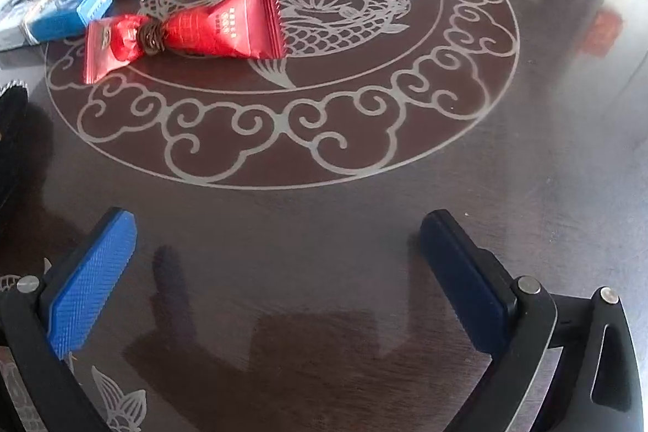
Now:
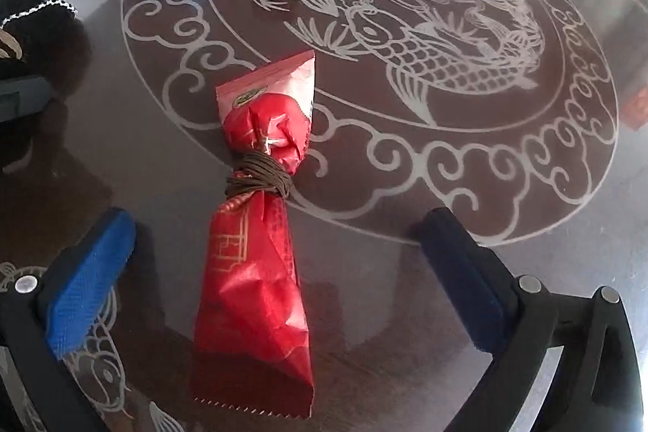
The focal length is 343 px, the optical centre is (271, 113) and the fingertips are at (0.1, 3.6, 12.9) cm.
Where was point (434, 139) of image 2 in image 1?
[294, 98]
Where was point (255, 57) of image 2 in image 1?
[142, 77]
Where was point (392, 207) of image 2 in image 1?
[258, 162]
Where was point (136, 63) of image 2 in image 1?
[58, 107]
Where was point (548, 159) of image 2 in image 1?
[427, 86]
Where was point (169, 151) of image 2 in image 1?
[84, 164]
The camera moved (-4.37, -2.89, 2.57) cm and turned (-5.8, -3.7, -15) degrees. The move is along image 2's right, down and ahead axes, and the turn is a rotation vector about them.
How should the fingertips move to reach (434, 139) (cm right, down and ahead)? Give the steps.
Same point in image 1: (294, 98)
Lens distortion: too large to triangulate
Depth by eye ≈ 13.1 cm
Right of the camera ≈ 6.8 cm
Down from the camera ≈ 1.1 cm
Offset = (right, down, depth) - fingertips = (6.8, 1.1, 13.1) - (0.1, 3.6, 12.9) = (6.7, -2.5, 0.2) cm
Between the fingers? no
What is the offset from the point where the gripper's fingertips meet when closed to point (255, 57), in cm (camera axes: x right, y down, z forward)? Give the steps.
Same point in image 1: (142, 77)
Lens distortion: too large to triangulate
Depth by eye ≈ 15.6 cm
Right of the camera = (x - centre x) · depth / focal length = (255 - 271) · 15.6 / 343 = -0.7 cm
Down from the camera = (y - centre y) · depth / focal length = (57 - 113) · 15.6 / 343 = -2.5 cm
Offset = (right, down, depth) - fingertips = (-0.7, -2.5, 15.6) - (0.1, 3.6, 12.9) = (-0.8, -6.1, 2.7) cm
Between the fingers? no
